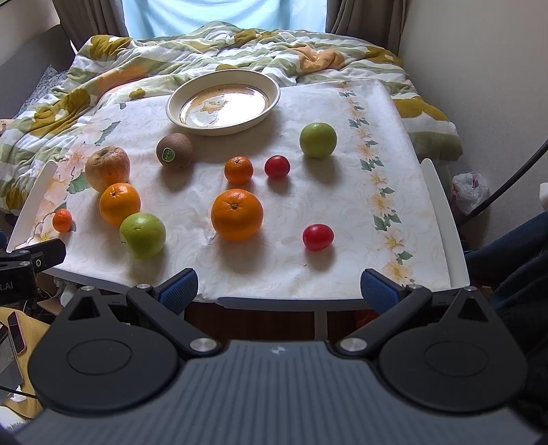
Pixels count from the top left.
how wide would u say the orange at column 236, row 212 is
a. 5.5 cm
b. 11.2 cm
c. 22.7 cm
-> a. 5.5 cm
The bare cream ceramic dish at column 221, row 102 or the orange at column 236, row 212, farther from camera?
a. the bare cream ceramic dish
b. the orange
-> a. the bare cream ceramic dish
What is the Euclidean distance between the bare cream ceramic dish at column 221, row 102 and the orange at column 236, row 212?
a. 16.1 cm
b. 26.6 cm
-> b. 26.6 cm
